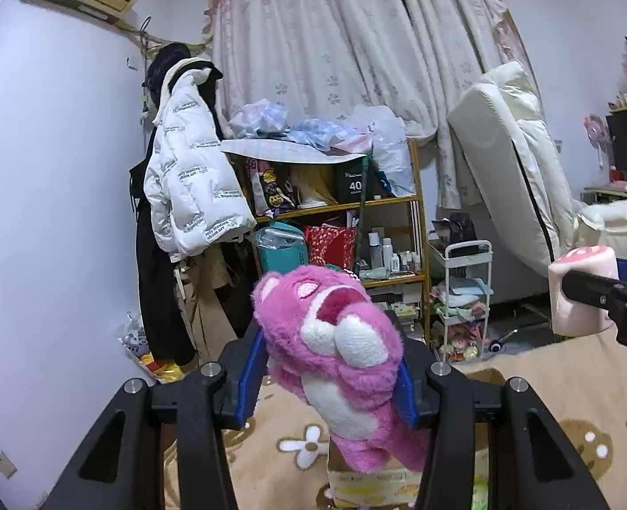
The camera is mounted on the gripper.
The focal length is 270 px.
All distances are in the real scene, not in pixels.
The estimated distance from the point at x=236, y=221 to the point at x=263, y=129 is 0.413 meters.
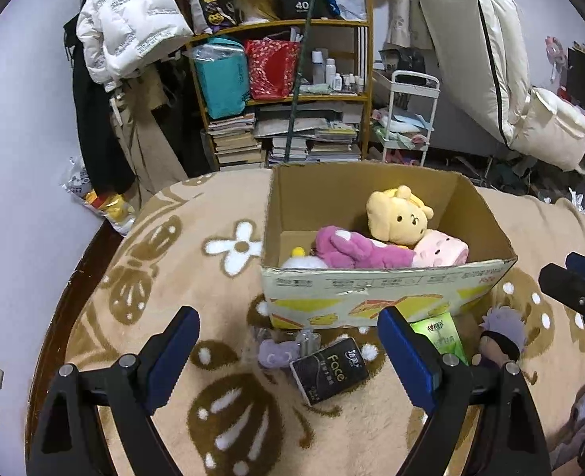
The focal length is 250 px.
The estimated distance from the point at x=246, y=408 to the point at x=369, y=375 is 0.125 meters.
